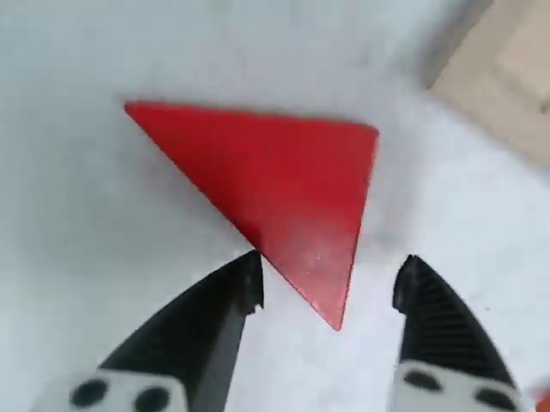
In this picture, how far from the camera is the red triangle at [275, 184]?
Answer:
112 millimetres
Quick check: how far is the red triangle at [275, 184] from the surface at [137, 163]?
Answer:
44 millimetres
Give the depth of the surface at [137, 163] relative to the camera.
Answer:
119 millimetres
What's the range from the camera to the surface at [93, 223]?
Answer:
130 millimetres
depth of the surface at [491, 233]
Answer:
124 millimetres
Which is at a greater distance from the camera, the surface at [68, 341] or the surface at [66, 218]?
Answer:
the surface at [68, 341]
What's the depth to the surface at [387, 160]?
Answer:
114 millimetres
